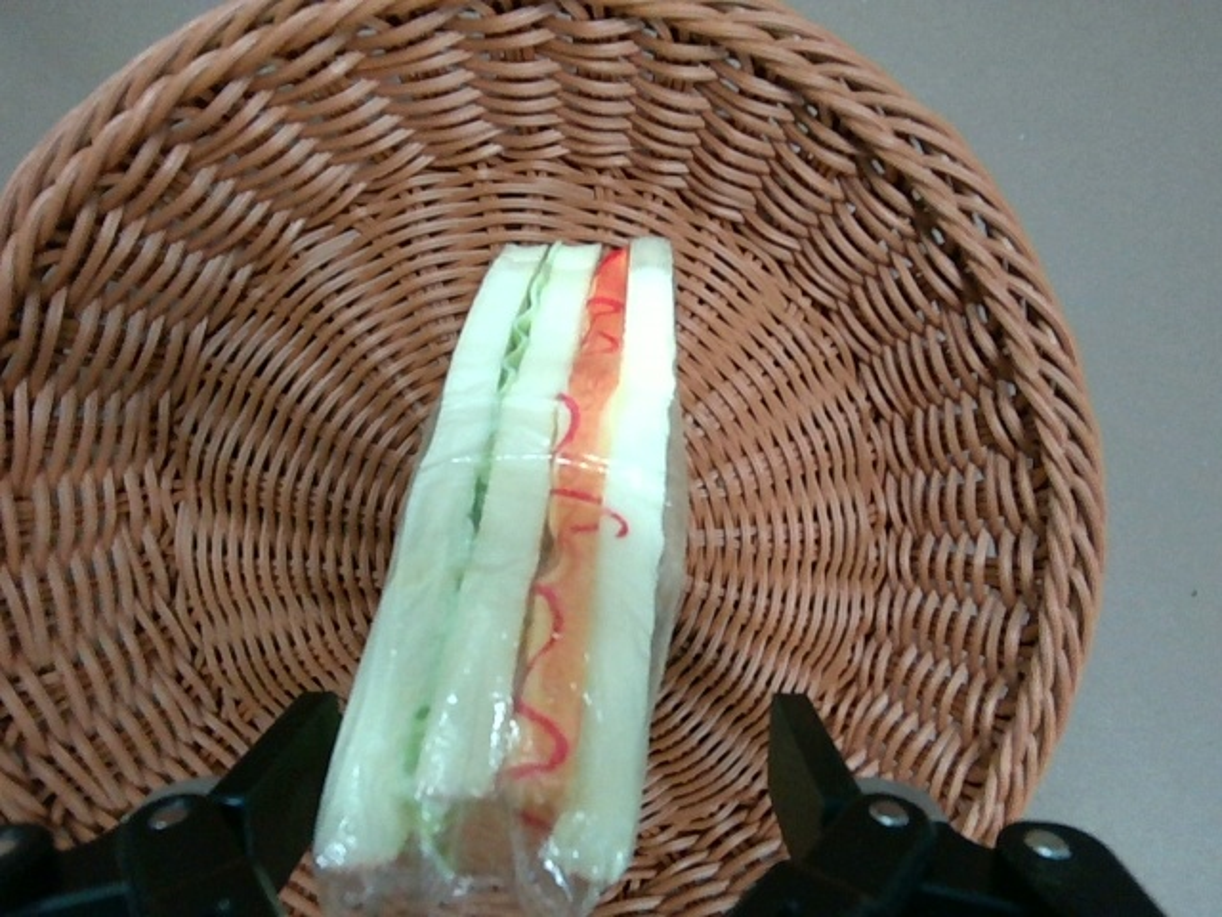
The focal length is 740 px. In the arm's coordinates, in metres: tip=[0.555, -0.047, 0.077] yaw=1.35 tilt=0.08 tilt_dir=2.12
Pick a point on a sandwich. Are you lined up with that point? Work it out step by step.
Sandwich: pixel (543, 572)
Where the gripper would land: (561, 705)
Offset right in the image ≈ -0.002 m
Offset up in the image ≈ 0.036 m
Image right, in the arm's axes = (cos(yaw), sin(yaw)) = (cos(1.35), sin(1.35)) = (0.219, 0.976)
Image up, in the arm's axes = (-sin(yaw), cos(yaw)) = (-0.976, 0.219)
Move = offset right · image right + offset up · image up = -0.002 · (0.219, 0.976) + 0.036 · (-0.976, 0.219) = (-0.036, 0.006) m
Goal = tip + move = (0.555, -0.047) + (-0.036, 0.006) = (0.519, -0.041) m
Distance to move = √((-0.036)² + 0.006²) = 0.036 m
Lined up (within 0.02 m)? 0.036 ≥ 0.02, so no
